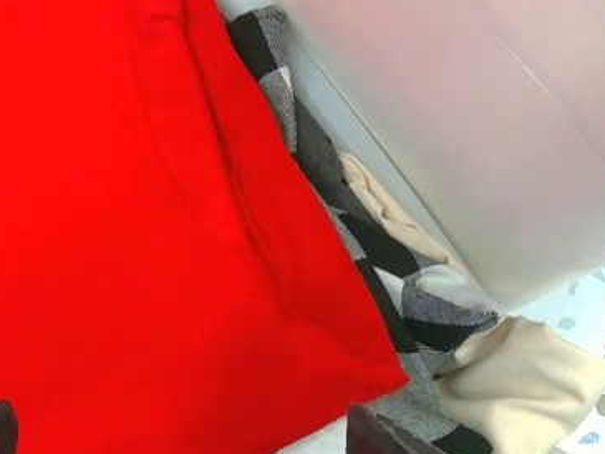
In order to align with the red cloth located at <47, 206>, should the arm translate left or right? Left
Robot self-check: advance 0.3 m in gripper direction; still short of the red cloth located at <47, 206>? No
